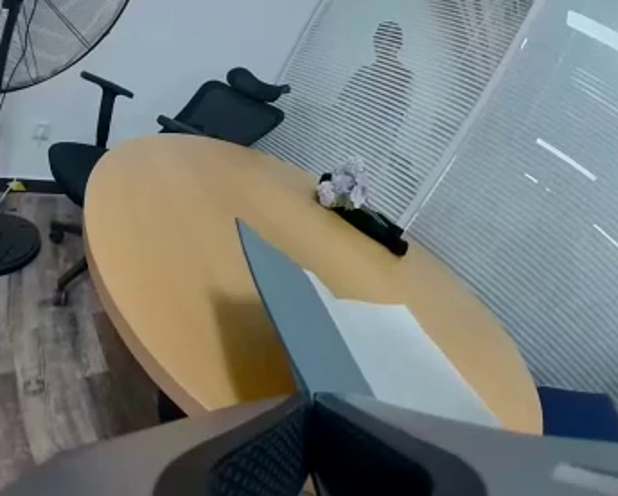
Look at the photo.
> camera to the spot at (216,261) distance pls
Around 26 cm.
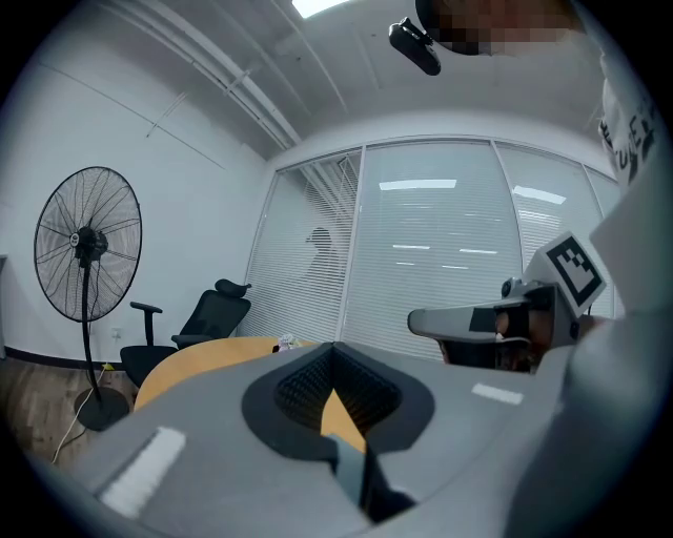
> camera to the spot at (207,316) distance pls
Around 104 cm.
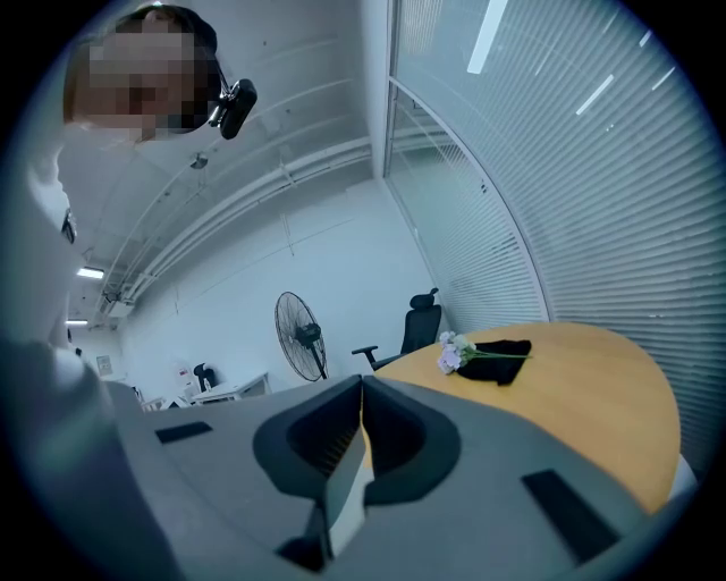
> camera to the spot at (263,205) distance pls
Around 214 cm.
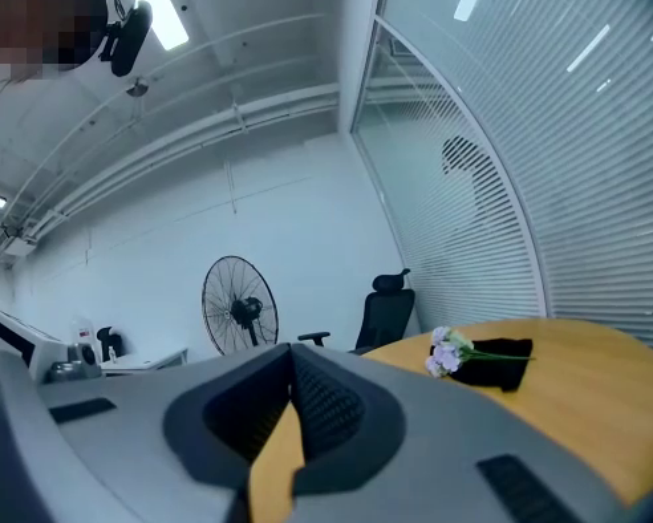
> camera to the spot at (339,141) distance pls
Around 207 cm.
